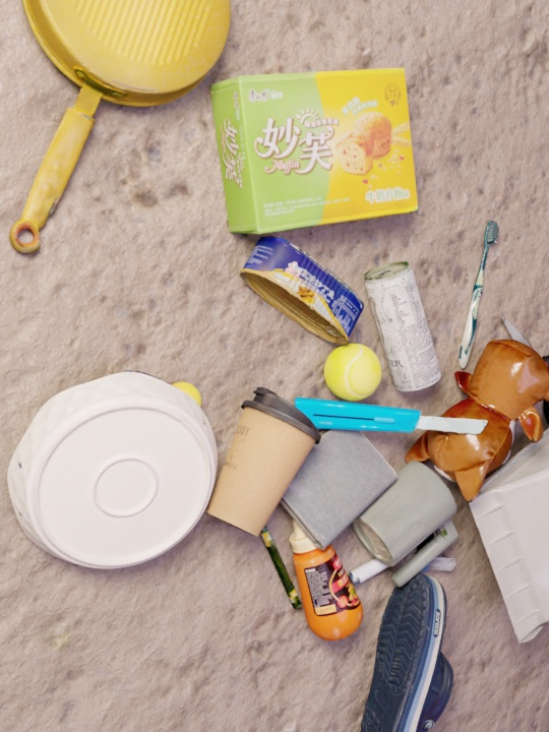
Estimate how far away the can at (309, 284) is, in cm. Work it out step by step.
Edges: (252, 251), (354, 328)
Actual span ≈ 13.8 cm
Apparent span = √((354 − 252)² + (328 − 251)²) = 128 px
Focal length ≈ 930 px
Distance from the camera = focal length × actual span / apparent span = 930 × 13.8 / 128 = 100.3 cm
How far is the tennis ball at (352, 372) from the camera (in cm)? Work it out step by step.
Edges: (323, 373), (382, 373)
Actual span ≈ 6.7 cm
Apparent span = 382 − 323 = 59 px
Distance from the camera = focal length × actual span / apparent span = 930 × 6.7 / 59 = 105.6 cm
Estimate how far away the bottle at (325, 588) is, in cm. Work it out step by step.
Edges: (296, 521), (334, 641)
Actual span ≈ 14.4 cm
Apparent span = √((334 − 296)² + (641 − 521)²) = 126 px
Distance from the camera = focal length × actual span / apparent span = 930 × 14.4 / 126 = 106.3 cm
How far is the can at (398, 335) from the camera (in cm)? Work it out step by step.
Edges: (384, 264), (420, 391)
Actual span ≈ 15.5 cm
Apparent span = √((420 − 384)² + (391 − 264)²) = 132 px
Distance from the camera = focal length × actual span / apparent span = 930 × 15.5 / 132 = 109.2 cm
